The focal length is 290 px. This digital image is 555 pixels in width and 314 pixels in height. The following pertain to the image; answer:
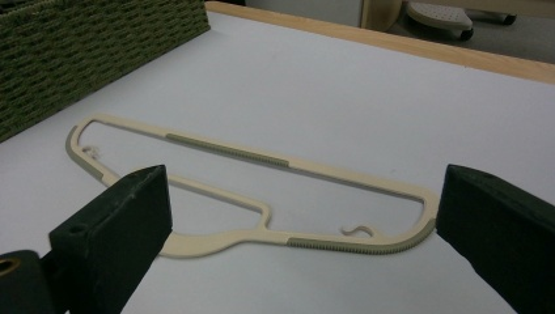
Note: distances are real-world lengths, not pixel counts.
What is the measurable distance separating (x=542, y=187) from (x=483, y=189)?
0.238 meters

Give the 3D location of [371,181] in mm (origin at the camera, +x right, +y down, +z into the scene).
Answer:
(85, 22, 258)

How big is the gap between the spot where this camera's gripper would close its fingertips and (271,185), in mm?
157

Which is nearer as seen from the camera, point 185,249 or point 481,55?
point 185,249

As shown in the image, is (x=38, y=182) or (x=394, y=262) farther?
(x=38, y=182)

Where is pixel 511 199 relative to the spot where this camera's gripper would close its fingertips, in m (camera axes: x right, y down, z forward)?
(0.047, 0.004, -0.045)

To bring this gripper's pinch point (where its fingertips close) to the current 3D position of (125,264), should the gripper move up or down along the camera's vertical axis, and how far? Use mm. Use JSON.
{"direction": "down", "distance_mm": 20}

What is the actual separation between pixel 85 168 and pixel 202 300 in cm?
20.5

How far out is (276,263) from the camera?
0.706 feet

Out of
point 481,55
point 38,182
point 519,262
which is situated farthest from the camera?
point 481,55

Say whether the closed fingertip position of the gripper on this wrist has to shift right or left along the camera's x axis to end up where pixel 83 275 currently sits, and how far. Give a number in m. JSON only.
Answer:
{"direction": "left", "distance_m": 0.049}

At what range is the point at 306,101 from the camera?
0.352 metres

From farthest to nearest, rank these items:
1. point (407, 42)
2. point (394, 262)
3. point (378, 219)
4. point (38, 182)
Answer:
point (407, 42) > point (38, 182) > point (378, 219) > point (394, 262)

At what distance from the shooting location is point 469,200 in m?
0.078

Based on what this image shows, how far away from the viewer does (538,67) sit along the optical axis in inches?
15.32

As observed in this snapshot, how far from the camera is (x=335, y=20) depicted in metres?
1.535

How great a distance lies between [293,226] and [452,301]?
11.9cm

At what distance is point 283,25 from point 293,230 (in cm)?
45.2

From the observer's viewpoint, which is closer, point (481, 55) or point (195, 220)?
point (195, 220)

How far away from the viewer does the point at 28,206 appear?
27.6cm

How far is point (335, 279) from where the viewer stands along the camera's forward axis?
0.203 metres

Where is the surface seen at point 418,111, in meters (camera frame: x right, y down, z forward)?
(0.159, -0.051, 0.320)

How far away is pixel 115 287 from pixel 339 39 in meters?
0.466

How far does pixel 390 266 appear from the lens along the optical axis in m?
0.206

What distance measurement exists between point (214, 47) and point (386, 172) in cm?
35.7

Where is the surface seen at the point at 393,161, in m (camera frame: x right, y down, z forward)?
(0.112, 0.005, 0.274)

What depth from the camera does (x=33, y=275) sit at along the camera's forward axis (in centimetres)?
5.2
